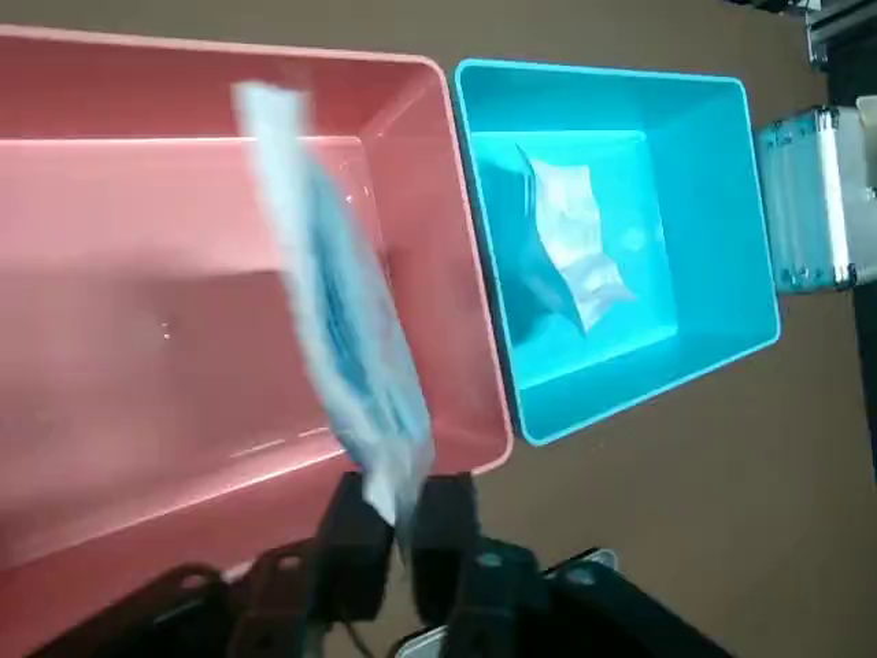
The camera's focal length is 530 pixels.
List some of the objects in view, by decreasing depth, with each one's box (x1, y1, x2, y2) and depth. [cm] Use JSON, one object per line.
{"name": "blue plastic bin", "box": [455, 60, 780, 444], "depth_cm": 53.6}
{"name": "white plastic packet", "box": [521, 149, 634, 333], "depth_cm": 44.9}
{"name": "pink plastic bin", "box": [0, 26, 511, 655], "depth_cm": 30.9}

